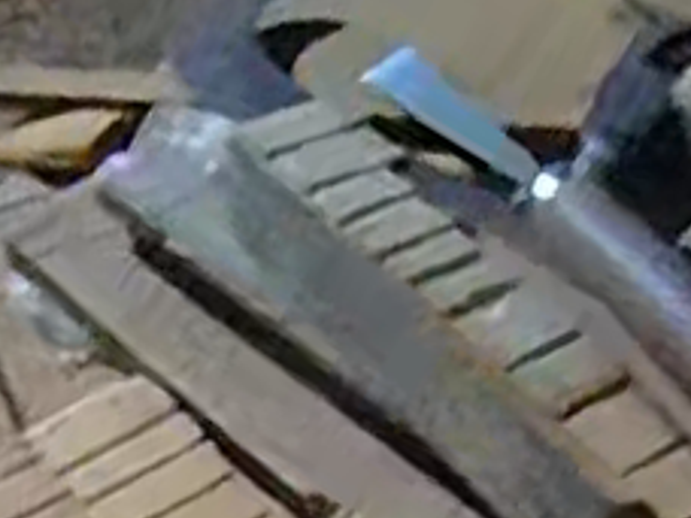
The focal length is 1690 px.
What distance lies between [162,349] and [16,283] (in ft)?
0.271

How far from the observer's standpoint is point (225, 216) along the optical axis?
62.5 centimetres

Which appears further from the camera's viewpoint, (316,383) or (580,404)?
(316,383)

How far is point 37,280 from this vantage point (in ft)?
2.172

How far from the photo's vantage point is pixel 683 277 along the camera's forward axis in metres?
0.594

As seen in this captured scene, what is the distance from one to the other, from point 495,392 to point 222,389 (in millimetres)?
115

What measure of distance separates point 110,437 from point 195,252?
76 millimetres

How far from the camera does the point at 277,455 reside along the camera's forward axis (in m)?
0.584

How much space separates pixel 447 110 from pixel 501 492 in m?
0.212

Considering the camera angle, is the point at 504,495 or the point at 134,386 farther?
the point at 134,386

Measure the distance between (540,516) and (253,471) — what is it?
110mm

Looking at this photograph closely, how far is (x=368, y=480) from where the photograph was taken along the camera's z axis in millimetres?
574

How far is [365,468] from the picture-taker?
1.889 ft

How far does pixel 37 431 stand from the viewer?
0.601 metres

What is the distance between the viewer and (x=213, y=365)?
23.92 inches

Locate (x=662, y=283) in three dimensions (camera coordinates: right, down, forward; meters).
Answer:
(0.111, 0.008, 0.591)

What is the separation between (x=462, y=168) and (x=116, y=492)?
0.206 metres

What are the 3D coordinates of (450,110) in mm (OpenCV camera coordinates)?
(43, -61, 696)

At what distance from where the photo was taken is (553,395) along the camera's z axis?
1.744ft

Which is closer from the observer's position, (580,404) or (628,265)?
(580,404)

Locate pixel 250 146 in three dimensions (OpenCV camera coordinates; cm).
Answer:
(-3.5, -4.1, 62.1)
